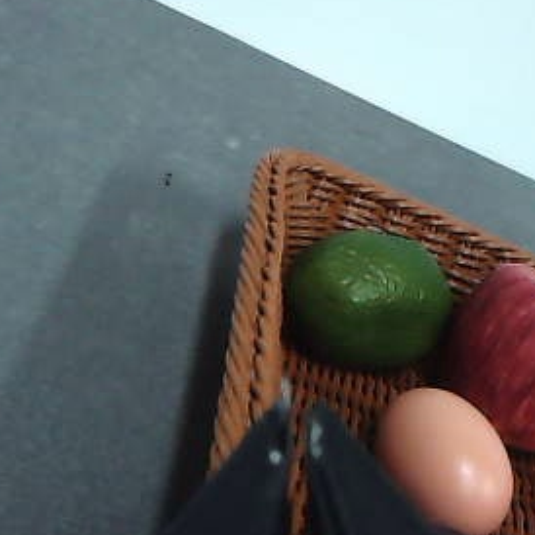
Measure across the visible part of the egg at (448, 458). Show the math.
Physical span ≈ 5.4 cm
Edges: (391, 402), (505, 515)
Span in pixels = √((505 − 391)² + (515 − 402)²) = 161 px
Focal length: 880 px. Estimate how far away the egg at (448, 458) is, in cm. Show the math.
Depth = focal length × physical span / span in pixels = 880 × 5.4 / 161 = 29.5 cm
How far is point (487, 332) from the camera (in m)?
0.366
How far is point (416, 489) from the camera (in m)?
0.301
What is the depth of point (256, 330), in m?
0.281
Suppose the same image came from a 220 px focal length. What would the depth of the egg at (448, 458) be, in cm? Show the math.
Depth = focal length × physical span / span in pixels = 220 × 5.4 / 161 = 7.4 cm
